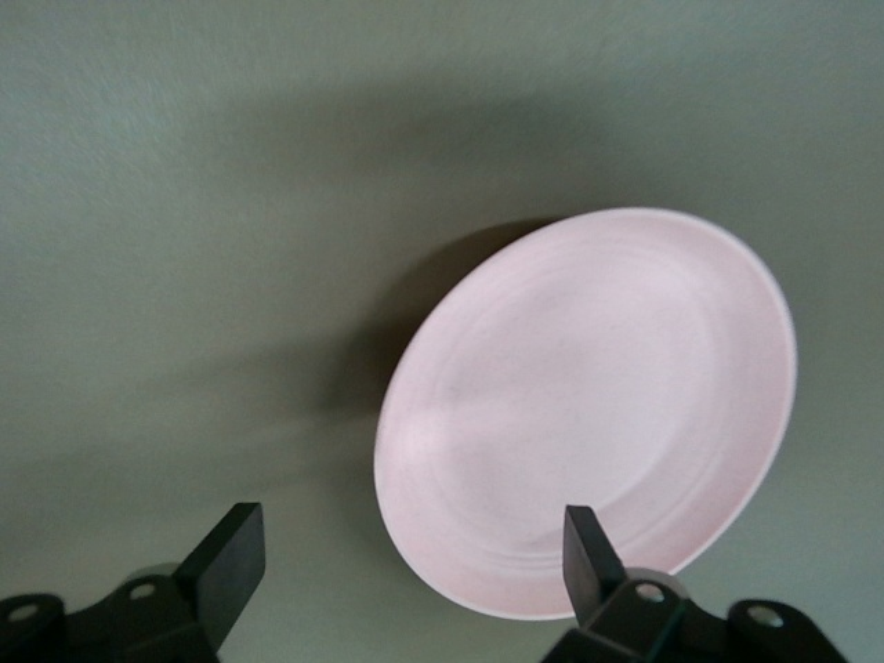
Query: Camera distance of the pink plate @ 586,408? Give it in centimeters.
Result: 26cm.
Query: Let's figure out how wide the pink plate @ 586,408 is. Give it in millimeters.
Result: 195mm.
